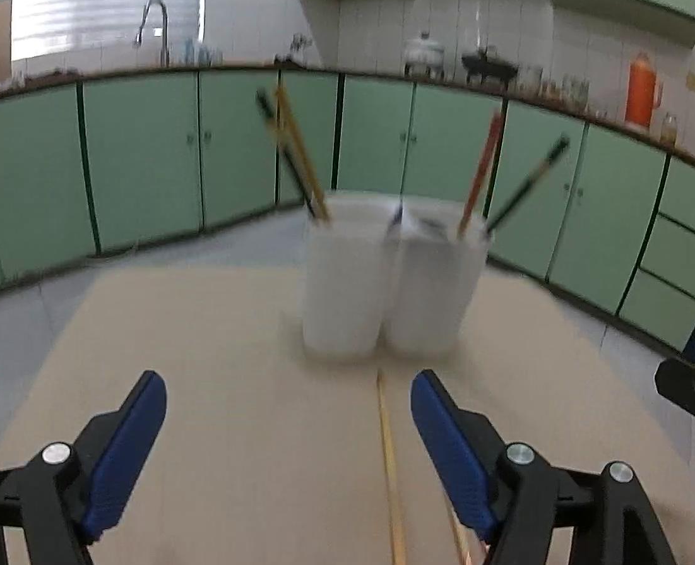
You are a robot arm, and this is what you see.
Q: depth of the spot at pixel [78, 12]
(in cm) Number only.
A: 118.0
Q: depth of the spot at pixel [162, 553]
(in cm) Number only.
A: 16.0
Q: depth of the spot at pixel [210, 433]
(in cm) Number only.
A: 24.5
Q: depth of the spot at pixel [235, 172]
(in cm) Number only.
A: 168.2
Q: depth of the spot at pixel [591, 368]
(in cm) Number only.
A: 35.3
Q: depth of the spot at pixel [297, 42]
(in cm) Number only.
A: 211.8
